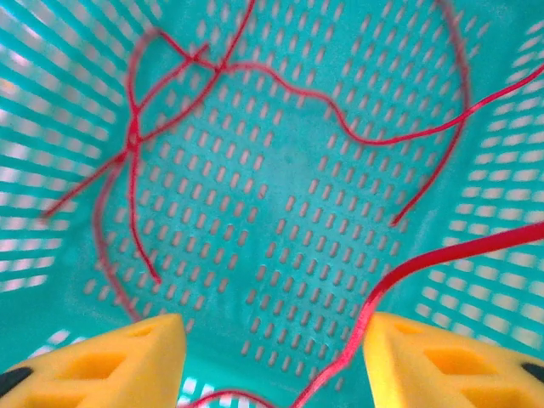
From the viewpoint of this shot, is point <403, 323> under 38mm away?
nope
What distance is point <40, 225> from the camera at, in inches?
Point <40, 225> sits about 6.4in away.
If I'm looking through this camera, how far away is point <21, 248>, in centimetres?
Around 15.8cm.
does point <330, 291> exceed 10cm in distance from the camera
yep
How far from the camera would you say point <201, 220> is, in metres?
I'd estimate 0.198m.
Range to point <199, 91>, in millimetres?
Somewhere near 196mm.
